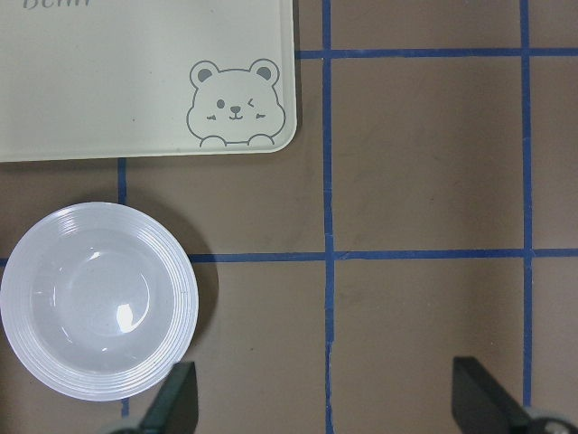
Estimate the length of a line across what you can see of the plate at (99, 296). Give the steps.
True size ≈ 22.2 cm
Edge pixels: (30, 370), (168, 231)
Apparent size = √((168 - 30)² + (370 - 231)²) = 196 px
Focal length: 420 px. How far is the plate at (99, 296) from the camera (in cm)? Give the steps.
Distance from the camera = focal length · true size / apparent size = 420 · 22.2 / 196 = 47.6 cm
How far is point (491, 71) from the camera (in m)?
0.500
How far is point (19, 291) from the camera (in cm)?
47.5
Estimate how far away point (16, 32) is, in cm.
49.2
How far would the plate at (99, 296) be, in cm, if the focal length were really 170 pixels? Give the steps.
Distance from the camera = focal length · true size / apparent size = 170 · 22.2 / 196 = 19.3 cm
